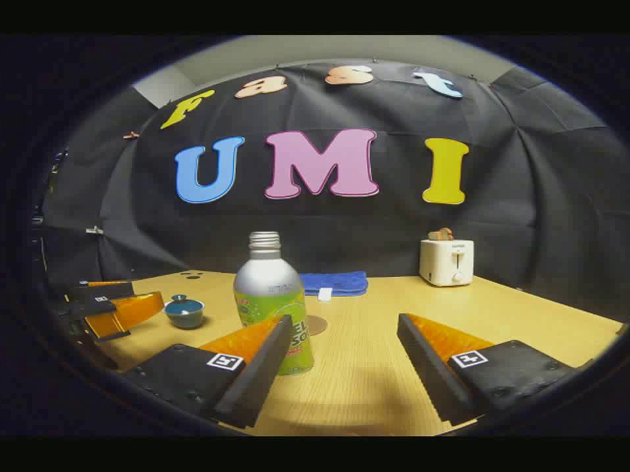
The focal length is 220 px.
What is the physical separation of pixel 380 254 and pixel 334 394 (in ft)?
1.75

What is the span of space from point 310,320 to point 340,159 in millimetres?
511

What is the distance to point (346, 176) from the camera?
0.60m

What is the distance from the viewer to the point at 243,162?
641 mm

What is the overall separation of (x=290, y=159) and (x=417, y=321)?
62.5cm

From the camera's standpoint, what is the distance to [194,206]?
69.6 centimetres

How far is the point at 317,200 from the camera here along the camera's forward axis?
633 millimetres

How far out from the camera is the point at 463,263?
410mm

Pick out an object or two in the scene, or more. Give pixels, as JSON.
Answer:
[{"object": "silver-and-green metal water bottle", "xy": [271, 298]}]

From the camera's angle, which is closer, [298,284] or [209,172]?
[298,284]

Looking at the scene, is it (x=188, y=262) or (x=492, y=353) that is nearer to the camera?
(x=492, y=353)

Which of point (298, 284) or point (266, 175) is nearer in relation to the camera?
point (298, 284)

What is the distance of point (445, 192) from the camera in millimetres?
543

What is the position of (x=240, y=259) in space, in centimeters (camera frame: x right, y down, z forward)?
(-27.2, 9.3, 72.0)

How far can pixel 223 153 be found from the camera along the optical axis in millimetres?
635

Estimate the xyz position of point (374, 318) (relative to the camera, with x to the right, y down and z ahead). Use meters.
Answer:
(0.101, 0.167, 0.330)

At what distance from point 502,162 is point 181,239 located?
1241mm

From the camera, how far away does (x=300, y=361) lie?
0.18 meters
